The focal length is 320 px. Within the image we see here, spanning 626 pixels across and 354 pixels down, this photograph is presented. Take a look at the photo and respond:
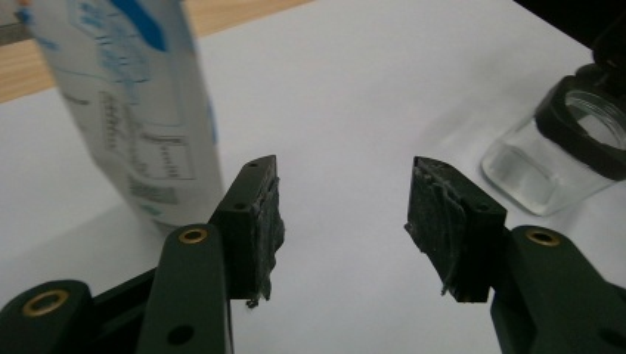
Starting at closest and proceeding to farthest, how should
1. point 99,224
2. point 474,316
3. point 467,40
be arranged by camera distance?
point 99,224 < point 474,316 < point 467,40

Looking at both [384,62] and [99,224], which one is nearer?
[99,224]

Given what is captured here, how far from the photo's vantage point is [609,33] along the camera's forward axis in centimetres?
23.8

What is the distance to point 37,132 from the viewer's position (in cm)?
21.6

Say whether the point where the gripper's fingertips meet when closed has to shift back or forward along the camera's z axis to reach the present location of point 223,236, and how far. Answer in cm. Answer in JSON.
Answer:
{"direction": "back", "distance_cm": 3.6}

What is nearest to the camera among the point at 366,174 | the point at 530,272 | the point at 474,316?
the point at 530,272

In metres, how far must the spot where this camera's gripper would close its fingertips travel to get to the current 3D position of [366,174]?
0.150

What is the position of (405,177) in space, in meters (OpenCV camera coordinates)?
(0.076, 0.000, 0.264)

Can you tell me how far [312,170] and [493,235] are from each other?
0.592 feet

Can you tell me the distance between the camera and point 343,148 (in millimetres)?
267

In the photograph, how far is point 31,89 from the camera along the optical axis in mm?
254

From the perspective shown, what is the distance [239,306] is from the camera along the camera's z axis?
0.185m

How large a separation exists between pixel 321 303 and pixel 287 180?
0.291 ft

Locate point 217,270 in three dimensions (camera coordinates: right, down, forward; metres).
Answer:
(-0.018, 0.018, 0.062)

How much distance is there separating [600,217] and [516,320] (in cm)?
31.4

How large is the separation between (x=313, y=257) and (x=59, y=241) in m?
0.150

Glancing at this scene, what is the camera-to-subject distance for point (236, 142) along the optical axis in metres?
0.247

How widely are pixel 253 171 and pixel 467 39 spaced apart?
42.1 cm

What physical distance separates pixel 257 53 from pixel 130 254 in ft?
0.691

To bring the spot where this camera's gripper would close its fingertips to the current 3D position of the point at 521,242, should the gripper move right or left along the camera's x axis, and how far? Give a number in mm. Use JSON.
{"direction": "right", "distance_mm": 35}

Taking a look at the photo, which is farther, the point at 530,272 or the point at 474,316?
the point at 474,316

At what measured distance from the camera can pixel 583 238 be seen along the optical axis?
0.272 meters

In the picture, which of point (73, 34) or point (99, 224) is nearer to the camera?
point (73, 34)

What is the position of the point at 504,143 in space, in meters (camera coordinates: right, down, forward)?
(0.157, -0.028, 0.263)

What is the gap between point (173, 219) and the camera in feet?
0.521

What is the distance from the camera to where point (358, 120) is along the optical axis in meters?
0.288

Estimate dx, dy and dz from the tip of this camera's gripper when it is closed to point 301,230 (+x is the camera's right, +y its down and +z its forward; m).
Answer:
(-0.018, 0.035, 0.108)
